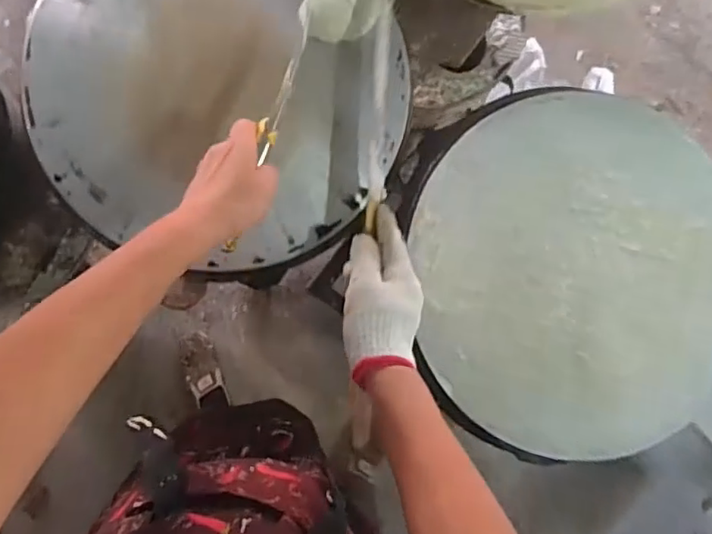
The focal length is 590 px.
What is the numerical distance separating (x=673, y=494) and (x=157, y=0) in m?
1.496

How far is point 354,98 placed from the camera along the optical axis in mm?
619

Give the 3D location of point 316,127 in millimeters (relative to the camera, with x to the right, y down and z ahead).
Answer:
(-43, -147, 608)

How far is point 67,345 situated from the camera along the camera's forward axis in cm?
37.1

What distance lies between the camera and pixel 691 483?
1.433 m

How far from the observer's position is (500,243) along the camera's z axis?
64.3 centimetres

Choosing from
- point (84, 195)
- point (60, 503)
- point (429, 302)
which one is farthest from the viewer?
point (60, 503)

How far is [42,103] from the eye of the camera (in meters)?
0.562

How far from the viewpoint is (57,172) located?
1.873ft

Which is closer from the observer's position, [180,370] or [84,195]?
[84,195]

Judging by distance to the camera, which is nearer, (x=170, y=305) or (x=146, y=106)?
(x=146, y=106)

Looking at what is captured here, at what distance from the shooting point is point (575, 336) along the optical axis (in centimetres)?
65.6

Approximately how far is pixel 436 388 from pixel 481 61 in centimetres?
67.2

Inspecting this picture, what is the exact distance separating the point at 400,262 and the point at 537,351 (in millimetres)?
208

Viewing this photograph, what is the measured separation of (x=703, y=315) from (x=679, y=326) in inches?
1.29

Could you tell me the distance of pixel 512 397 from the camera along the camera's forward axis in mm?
649

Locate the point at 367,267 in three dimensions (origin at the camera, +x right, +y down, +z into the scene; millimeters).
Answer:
(9, 0, 535)

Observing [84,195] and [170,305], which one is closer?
[84,195]

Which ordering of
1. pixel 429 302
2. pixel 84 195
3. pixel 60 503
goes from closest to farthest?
pixel 84 195 < pixel 429 302 < pixel 60 503

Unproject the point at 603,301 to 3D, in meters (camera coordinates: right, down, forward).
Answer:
(0.262, 0.035, 0.656)

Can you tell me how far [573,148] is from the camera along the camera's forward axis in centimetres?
64.4

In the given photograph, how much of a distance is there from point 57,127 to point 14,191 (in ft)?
0.479
